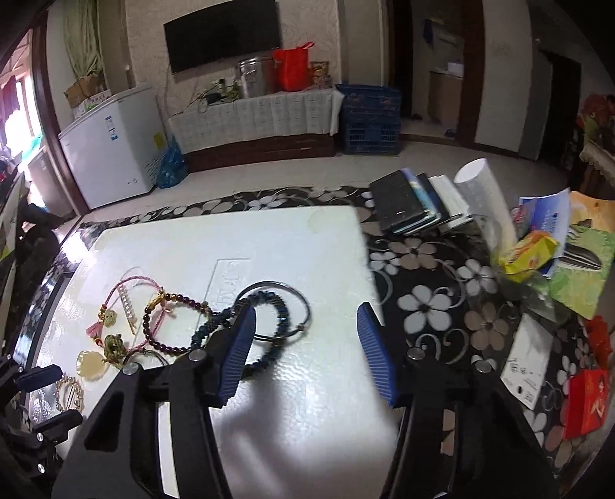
Comparing the white paper roll near (484, 196) and the point at (323, 57), the smaller distance from the camera belongs to the white paper roll near (484, 196).
As for the point at (221, 71) and the black floral table near (423, 299), the farther away is the point at (221, 71).
The foam board near (288, 238) has a depth from the camera of 20.2 centimeters.
Along the camera's viewing axis, the point at (108, 186) is 138.2 centimeters out.
The distance from the camera to the point at (276, 393) comes out to 11.3 centimeters.
